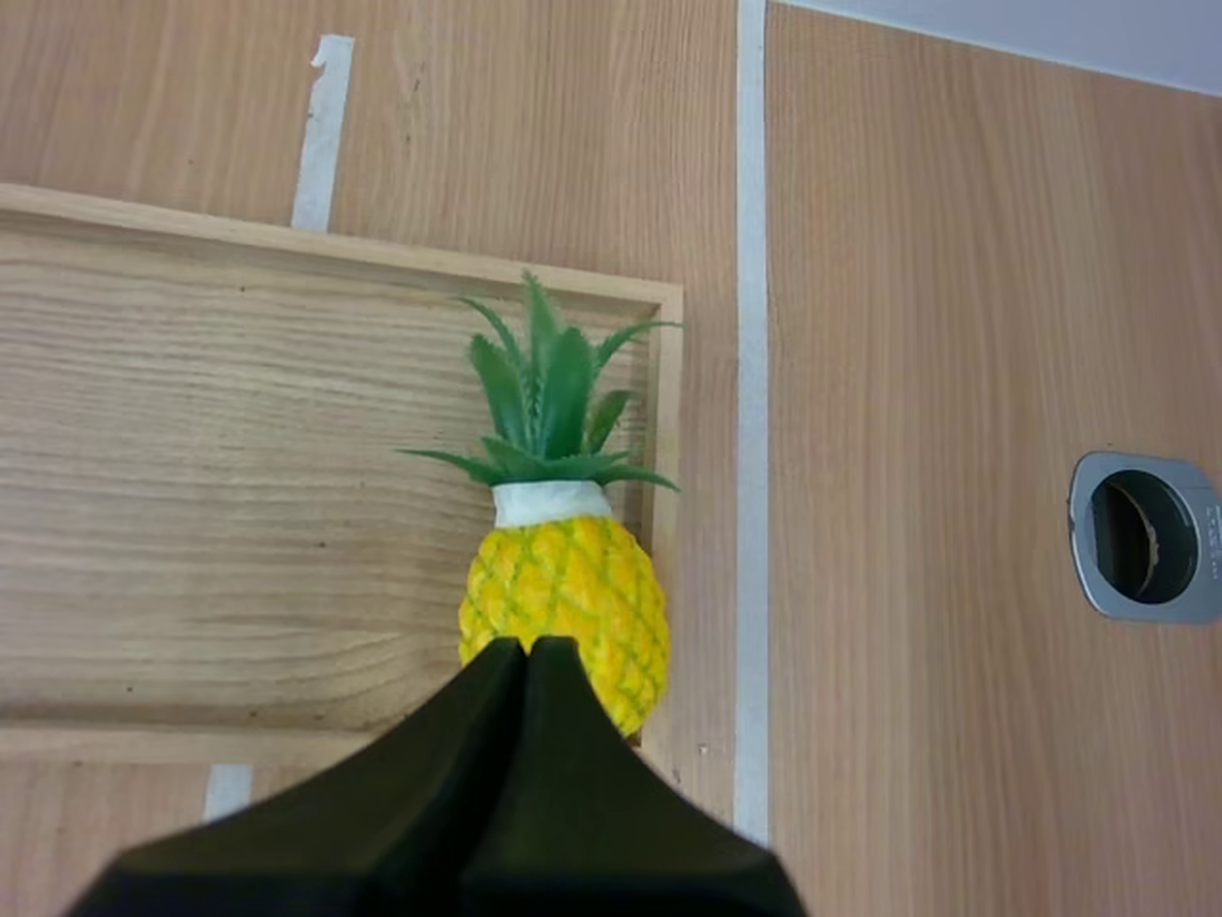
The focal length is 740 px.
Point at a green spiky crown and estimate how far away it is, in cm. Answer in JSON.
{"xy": [554, 428], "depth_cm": 19.9}
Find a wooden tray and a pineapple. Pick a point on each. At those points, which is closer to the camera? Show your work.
Wooden tray: at (231, 572), depth ~ 22.3 cm
Pineapple: at (558, 572), depth ~ 18.7 cm
Comparison: 18.7 < 22.3
Closer to the camera: pineapple
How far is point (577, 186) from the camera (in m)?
0.282
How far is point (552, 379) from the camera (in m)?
0.197
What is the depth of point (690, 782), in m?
0.247
